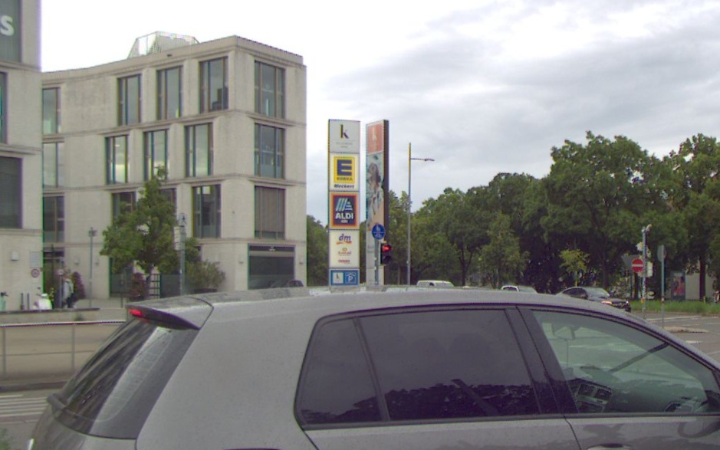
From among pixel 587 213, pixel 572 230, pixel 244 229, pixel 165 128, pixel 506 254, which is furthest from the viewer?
pixel 572 230

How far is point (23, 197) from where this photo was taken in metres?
39.7

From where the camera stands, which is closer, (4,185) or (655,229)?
(4,185)

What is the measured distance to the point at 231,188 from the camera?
4939 cm

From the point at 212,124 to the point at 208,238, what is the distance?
7.03 metres

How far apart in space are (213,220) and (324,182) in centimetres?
1373

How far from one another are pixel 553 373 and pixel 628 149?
199ft

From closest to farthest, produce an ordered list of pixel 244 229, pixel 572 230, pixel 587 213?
pixel 244 229 → pixel 587 213 → pixel 572 230

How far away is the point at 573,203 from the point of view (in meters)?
61.4

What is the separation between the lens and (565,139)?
62753 millimetres

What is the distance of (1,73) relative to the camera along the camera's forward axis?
39431 mm

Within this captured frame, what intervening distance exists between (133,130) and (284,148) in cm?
1096

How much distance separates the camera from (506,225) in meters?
68.0

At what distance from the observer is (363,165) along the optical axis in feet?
134

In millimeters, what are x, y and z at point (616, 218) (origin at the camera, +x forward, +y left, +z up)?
(57170, -20003, 500)

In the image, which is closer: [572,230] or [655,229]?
[655,229]

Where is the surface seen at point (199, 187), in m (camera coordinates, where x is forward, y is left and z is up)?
(54.29, 10.97, 2.46)

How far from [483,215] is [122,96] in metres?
31.9

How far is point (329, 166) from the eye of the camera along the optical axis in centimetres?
3982

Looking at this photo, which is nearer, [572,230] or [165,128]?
[165,128]

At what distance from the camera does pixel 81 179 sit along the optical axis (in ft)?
192

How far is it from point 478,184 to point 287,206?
89.8ft

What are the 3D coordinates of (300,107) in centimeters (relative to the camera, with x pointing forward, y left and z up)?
(5411, 403, 783)
